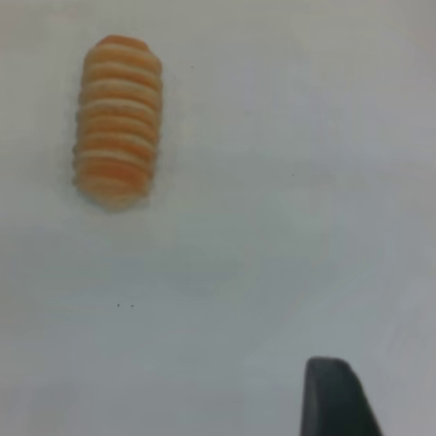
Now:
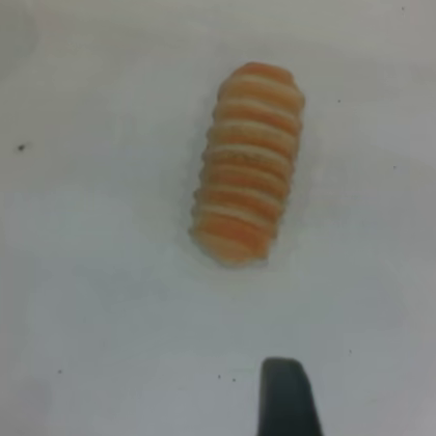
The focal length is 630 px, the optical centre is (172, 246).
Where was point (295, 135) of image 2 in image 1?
[157, 91]
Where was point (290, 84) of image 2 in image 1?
[146, 51]
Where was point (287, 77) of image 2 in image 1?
[143, 46]
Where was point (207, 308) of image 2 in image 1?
[99, 251]
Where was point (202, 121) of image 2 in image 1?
[74, 95]
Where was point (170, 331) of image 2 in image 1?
[67, 275]
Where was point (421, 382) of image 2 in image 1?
[296, 283]
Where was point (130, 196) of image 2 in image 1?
[14, 165]
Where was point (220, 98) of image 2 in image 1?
[86, 66]
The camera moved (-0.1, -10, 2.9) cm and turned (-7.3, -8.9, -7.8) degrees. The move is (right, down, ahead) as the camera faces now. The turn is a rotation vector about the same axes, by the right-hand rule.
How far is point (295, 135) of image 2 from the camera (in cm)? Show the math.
In image 1: (157, 91)
Lens distortion: small
Corrected for the turn = (157, 91) rotated by (7.3, 8.9, 7.8) degrees = (285, 7)
Parallax in y = 7 - 135 = -128 px
Pixels from centre = 7 - 246 = -239 px
Depth = (focal length × move down - pixels from centre × move ahead) / parallax = (630 × (-10) - (-239) × 2.9) / (-128) = (-6300 - (-693.1)) / (-128) = -5606.9 / (-128) = 43.8 cm
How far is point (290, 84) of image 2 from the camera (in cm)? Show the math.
In image 1: (146, 51)
Lens distortion: small
Corrected for the turn = (146, 51) rotated by (7.3, 8.9, 7.8) degrees = (279, -38)
Parallax in y = -38 - 84 = -122 px
Pixels from centre = -38 - 246 = -284 px
Depth = (focal length × move down - pixels from centre × move ahead) / parallax = (630 × (-10) - (-284) × 2.9) / (-122) = (-6300 - (-823.6)) / (-122) = -5476.4 / (-122) = 44.9 cm
